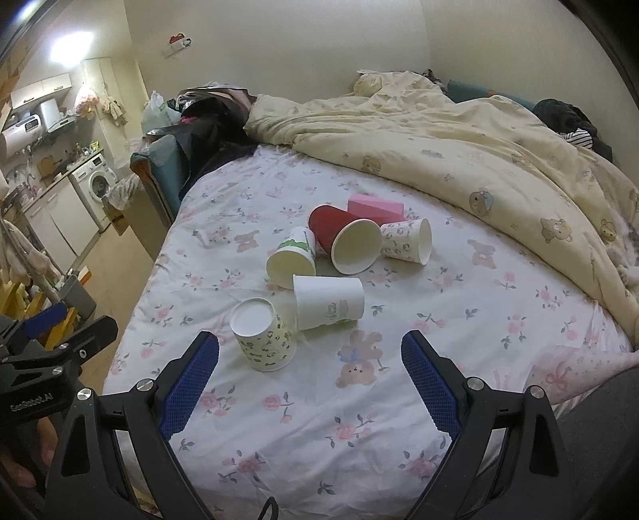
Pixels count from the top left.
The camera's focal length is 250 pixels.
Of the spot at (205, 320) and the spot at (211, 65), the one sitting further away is the spot at (211, 65).
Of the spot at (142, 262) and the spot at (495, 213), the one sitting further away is the spot at (142, 262).
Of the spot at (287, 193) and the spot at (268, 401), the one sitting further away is the spot at (287, 193).
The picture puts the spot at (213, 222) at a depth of 534 millimeters.
